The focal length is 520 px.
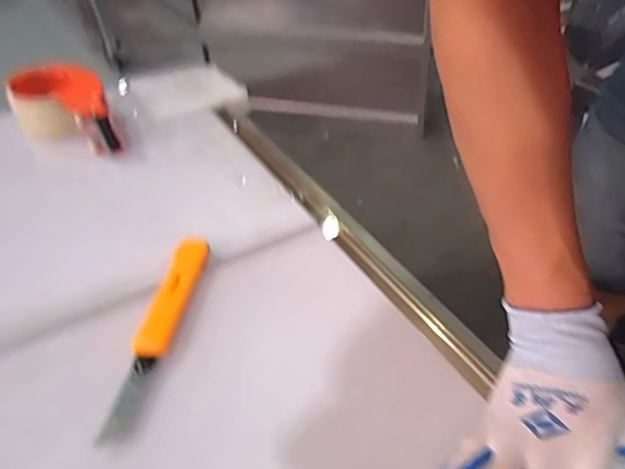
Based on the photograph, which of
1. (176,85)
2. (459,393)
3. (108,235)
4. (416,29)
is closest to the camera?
(459,393)

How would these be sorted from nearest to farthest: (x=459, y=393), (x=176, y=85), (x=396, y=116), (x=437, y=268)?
(x=459, y=393), (x=176, y=85), (x=437, y=268), (x=396, y=116)

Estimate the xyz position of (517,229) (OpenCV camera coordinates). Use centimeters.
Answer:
(15.1, -0.4, 36.3)

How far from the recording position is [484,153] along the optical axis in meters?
0.36

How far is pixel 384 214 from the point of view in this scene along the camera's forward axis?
150.8cm

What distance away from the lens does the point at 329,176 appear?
1706 mm

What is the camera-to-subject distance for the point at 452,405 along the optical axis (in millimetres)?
398

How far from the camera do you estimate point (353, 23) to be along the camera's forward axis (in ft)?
5.88

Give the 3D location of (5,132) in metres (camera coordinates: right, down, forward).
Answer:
(-0.406, -0.135, 0.786)

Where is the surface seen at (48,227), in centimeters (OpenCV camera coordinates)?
(-31.6, -0.5, 69.7)

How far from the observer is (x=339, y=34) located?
5.916 feet

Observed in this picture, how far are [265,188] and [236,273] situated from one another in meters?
0.15

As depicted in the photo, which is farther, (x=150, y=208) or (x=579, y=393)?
(x=150, y=208)

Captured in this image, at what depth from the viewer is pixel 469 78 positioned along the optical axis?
341 mm

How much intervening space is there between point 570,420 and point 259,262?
1.120 feet

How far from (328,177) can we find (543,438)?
4.622 ft

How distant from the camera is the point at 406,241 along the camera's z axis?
139.6 cm

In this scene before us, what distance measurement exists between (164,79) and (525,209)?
2.162 ft

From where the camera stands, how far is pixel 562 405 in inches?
13.29

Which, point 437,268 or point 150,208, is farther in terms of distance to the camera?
point 437,268

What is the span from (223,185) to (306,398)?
32.2 cm

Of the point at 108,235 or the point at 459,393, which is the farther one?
the point at 108,235

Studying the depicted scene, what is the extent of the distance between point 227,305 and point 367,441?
0.680 ft
